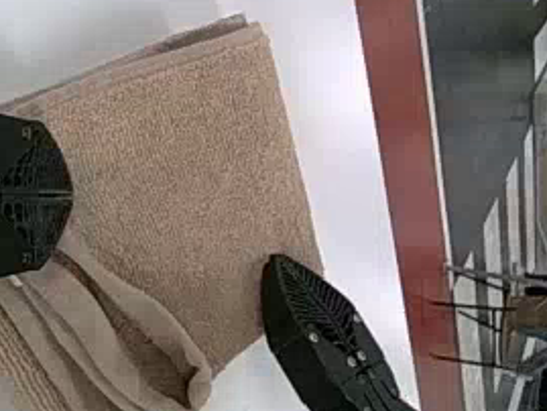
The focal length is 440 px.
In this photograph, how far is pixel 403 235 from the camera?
2836mm

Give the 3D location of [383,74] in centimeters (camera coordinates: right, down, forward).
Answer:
(58.1, -70.7, 244.1)

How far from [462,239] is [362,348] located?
12.962 feet

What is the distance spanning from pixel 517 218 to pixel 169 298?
6312 mm

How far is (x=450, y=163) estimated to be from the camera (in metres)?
3.498

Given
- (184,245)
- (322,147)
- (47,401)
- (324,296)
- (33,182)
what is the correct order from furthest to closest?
(322,147) > (324,296) > (184,245) > (47,401) > (33,182)

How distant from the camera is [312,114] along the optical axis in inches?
15.24

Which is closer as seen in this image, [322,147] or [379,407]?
[379,407]

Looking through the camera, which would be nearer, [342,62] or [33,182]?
[33,182]

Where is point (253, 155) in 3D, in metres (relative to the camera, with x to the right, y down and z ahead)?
(-0.012, -0.028, 0.246)

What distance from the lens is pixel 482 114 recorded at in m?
4.184

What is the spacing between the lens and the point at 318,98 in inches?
15.47

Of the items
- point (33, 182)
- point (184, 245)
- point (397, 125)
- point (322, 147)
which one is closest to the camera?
point (33, 182)

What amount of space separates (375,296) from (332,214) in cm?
14.1

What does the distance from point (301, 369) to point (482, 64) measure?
443.4 centimetres

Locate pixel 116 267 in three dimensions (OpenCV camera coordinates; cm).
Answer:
(-7.3, 2.9, 19.9)

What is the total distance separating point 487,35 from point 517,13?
1338 millimetres

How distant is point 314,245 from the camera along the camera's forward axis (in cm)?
29.4

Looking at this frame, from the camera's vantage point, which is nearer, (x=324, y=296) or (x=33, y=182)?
(x=33, y=182)

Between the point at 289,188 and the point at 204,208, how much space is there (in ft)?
0.200

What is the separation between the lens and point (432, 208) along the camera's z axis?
3.225 meters

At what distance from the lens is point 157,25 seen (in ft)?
0.826

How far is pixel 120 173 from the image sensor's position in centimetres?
19.8
